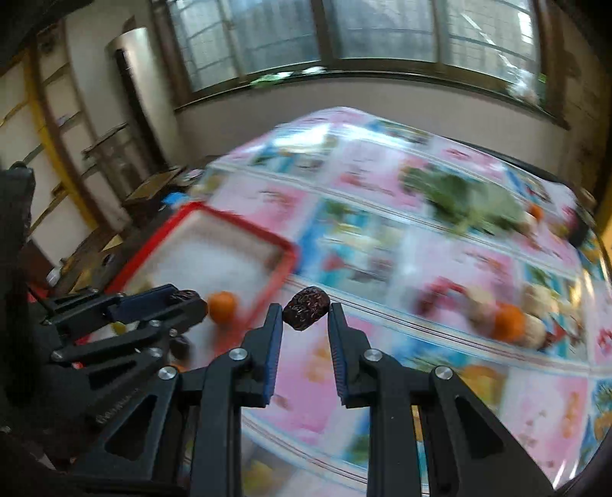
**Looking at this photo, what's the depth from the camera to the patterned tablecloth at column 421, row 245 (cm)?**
Close to 24.6 cm.

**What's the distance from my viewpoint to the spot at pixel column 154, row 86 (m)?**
I'd estimate 1.167 m.

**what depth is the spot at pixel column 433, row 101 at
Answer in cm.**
80.5 cm from the camera.

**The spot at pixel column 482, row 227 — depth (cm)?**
Approximately 24.4 cm.

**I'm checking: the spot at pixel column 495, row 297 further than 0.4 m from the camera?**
no

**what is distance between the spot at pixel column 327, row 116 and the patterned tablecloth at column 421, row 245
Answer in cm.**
About 34.6 cm apart.

